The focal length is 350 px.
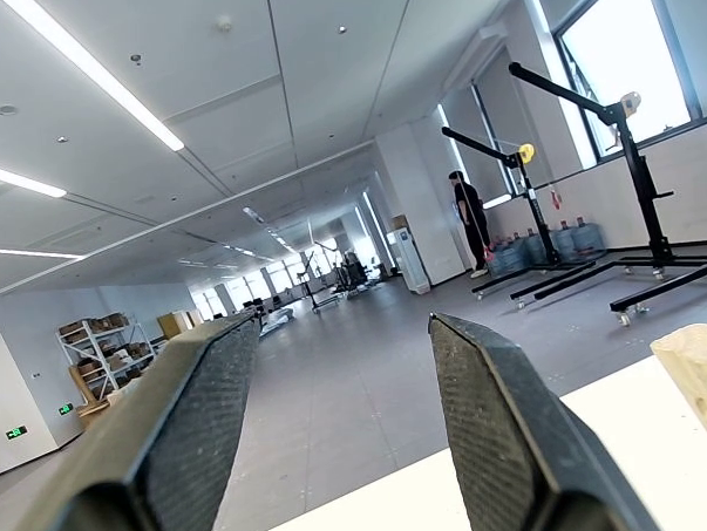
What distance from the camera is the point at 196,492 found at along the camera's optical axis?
6.2 centimetres

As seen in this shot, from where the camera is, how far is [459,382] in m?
0.08

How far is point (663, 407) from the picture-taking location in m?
0.39

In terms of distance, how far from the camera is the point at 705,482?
0.933ft

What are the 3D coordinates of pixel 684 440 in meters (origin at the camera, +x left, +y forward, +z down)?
(-0.325, 0.335, 0.171)

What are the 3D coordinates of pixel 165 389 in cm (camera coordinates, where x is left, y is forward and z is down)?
(3.2, 5.9, 2.1)

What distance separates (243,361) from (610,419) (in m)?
0.48

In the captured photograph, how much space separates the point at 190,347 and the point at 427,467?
0.47 m

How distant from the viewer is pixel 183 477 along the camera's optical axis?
58 mm

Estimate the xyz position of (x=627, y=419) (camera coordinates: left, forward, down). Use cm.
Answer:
(-31.4, 39.5, 17.6)

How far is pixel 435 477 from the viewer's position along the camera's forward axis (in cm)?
42.3

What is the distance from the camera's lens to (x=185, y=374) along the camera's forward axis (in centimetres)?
6.2

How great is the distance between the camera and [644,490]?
302 millimetres

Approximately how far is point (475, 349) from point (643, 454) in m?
0.41

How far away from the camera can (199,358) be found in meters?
0.07

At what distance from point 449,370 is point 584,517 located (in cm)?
3.9
